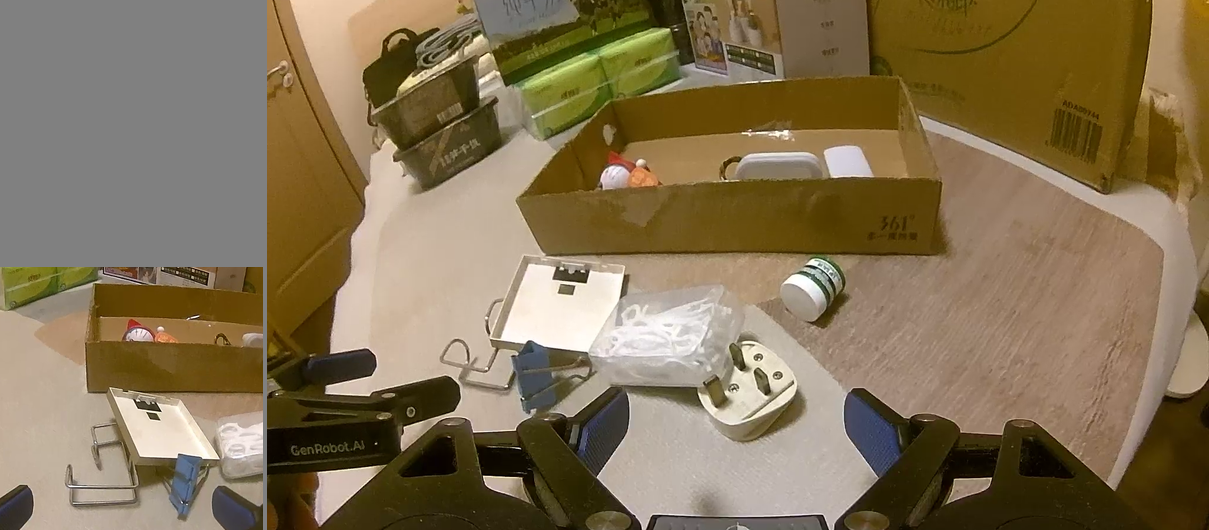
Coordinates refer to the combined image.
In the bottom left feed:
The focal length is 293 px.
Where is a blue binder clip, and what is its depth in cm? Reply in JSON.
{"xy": [184, 483], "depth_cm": 20.7}
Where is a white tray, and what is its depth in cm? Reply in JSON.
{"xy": [156, 426], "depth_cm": 26.3}
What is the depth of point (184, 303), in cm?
46.1
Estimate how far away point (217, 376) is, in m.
0.315
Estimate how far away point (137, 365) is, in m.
0.301
